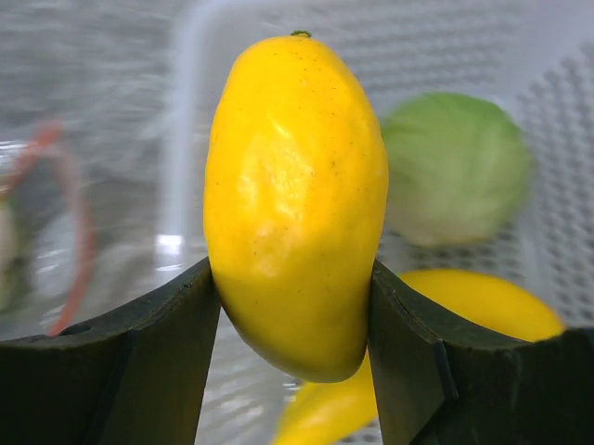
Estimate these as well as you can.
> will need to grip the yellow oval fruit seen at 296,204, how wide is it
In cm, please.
Roughly 5.9 centimetres.
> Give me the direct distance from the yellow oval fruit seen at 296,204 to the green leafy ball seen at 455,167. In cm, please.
They're about 14.2 centimetres apart.
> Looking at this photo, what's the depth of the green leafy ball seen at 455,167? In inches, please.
8.2 inches from the camera.
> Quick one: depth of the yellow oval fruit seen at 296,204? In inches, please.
That's 3.9 inches.
